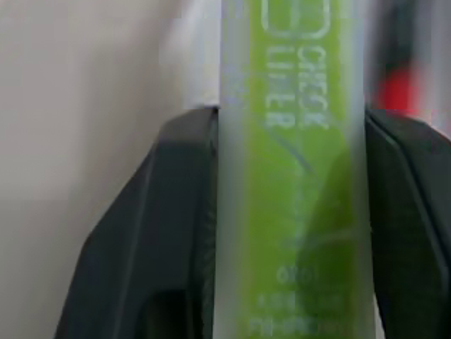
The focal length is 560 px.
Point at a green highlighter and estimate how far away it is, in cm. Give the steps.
Location: (295, 102)
Edges: (220, 95), (360, 95)
Size in the image = 360 - 220 = 140 px
True size: about 2.1 cm
Distance from the camera = focal length * true size / size in the image = 560 * 2.1 / 140 = 8.4 cm
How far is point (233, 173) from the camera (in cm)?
8.2
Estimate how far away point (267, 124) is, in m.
0.083
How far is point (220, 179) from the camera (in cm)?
8.2
